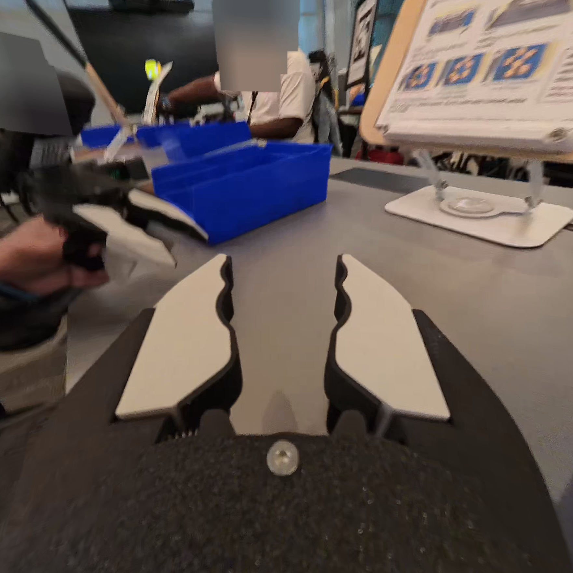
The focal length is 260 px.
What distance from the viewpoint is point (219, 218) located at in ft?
1.327

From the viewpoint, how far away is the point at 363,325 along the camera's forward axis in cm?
8.5

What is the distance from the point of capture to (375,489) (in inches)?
1.85

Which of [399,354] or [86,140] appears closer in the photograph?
[399,354]

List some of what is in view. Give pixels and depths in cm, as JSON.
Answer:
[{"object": "white shirt", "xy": [278, 105], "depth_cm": 124.4}, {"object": "blue bin", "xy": [244, 193], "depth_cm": 40.9}, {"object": "printed board", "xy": [498, 47], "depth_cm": 28.1}]

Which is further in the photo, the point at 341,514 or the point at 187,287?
the point at 187,287

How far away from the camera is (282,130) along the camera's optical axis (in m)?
1.232

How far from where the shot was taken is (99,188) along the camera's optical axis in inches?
9.80

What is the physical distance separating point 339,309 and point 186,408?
0.063 m

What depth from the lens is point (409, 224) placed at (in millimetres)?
413

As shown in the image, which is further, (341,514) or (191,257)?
(191,257)

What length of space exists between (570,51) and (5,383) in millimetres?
1887

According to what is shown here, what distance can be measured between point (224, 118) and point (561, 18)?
4.989 feet

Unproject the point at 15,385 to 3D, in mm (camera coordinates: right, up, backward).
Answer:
(-1174, -423, -1162)

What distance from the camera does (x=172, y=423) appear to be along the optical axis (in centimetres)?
6.3

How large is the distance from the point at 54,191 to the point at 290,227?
0.311 metres

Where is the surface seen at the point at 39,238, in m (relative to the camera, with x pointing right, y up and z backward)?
(-0.229, 0.046, -0.243)

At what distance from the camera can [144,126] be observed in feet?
4.469
